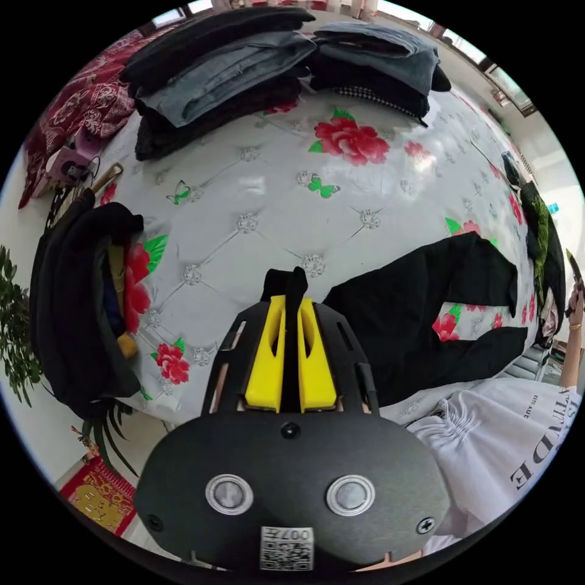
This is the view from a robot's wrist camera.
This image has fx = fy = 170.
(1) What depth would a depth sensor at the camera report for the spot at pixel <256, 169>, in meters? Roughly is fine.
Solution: Along the camera's viewing axis, the spot at pixel <256, 169> is 0.26 metres out.
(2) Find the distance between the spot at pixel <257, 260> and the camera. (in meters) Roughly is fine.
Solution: The estimated depth of the spot at pixel <257, 260> from the camera is 0.27 metres.
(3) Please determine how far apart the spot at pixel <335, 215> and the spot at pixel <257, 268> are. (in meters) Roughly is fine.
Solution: The distance separating the spot at pixel <335, 215> and the spot at pixel <257, 268> is roughly 0.16 metres.
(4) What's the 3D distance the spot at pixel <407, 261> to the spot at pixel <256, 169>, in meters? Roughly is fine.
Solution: Measured point to point, the spot at pixel <407, 261> and the spot at pixel <256, 169> are 0.32 metres apart.
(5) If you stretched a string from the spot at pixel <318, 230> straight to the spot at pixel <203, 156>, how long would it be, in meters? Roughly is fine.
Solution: The spot at pixel <318, 230> and the spot at pixel <203, 156> are 0.30 metres apart.
